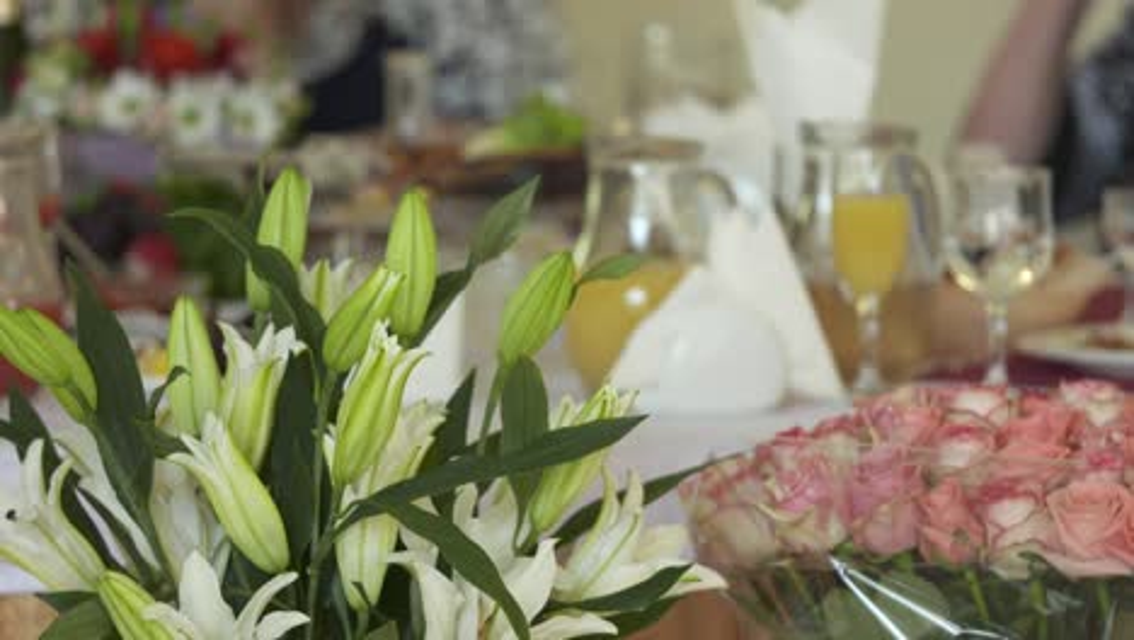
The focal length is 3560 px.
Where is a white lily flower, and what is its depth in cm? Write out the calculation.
Location: (371, 481)
Edge pixels: (347, 600), (417, 403)
Span in the image = sqrt((417 - 347)**2 + (600 - 403)**2) = 209 px
Real span ~ 10.5 cm
Distance = focal length * real span / span in the image = 3560 * 10.5 / 209 = 178.9 cm
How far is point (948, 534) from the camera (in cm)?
196.7
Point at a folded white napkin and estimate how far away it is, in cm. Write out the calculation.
Location: (732, 330)
Edge pixels: (643, 406), (798, 275)
Span in the image = sqrt((798 - 643)**2 + (406 - 275)**2) = 203 px
Real span ~ 14.8 cm
Distance = focal length * real span / span in the image = 3560 * 14.8 / 203 = 259.5 cm
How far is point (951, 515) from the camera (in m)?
1.966
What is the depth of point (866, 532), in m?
1.987
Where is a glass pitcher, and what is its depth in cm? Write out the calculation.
Location: (820, 253)
Edge pixels: (849, 122), (890, 379)
Span in the image = sqrt((890 - 849)**2 + (379 - 122)**2) = 260 px
Real span ~ 20.8 cm
Distance = focal length * real span / span in the image = 3560 * 20.8 / 260 = 284.8 cm
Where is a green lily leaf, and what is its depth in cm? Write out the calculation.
Location: (493, 466)
Edge pixels: (340, 520), (643, 418)
Span in the image = sqrt((643 - 340)**2 + (520 - 418)**2) = 320 px
Real span ~ 16.1 cm
Distance = focal length * real span / span in the image = 3560 * 16.1 / 320 = 179.1 cm
